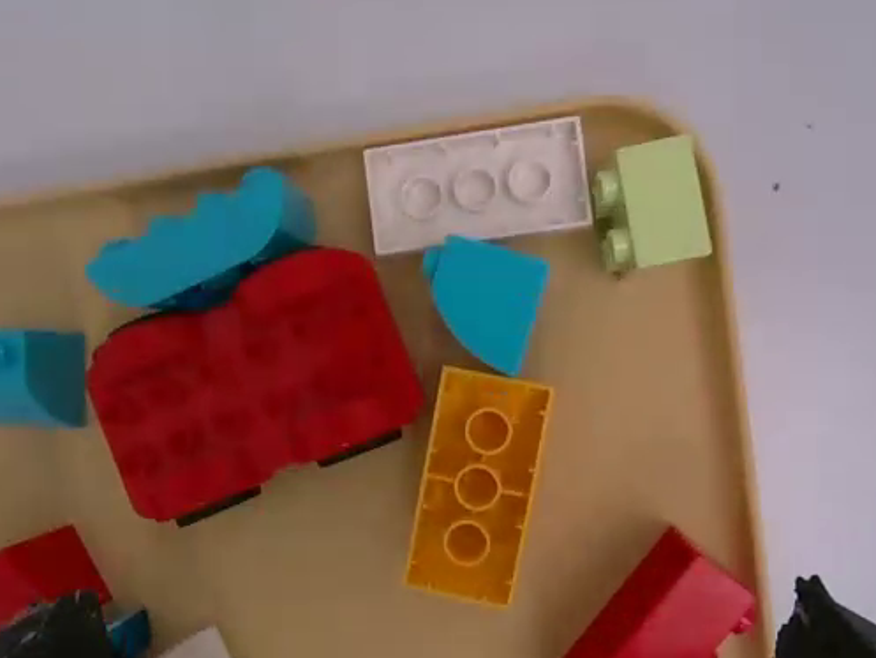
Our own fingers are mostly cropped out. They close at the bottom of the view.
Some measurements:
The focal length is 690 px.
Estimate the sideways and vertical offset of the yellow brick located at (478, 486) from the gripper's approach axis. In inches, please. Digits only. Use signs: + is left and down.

[-0.4, 1.6]

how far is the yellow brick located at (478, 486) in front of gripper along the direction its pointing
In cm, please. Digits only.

9.6

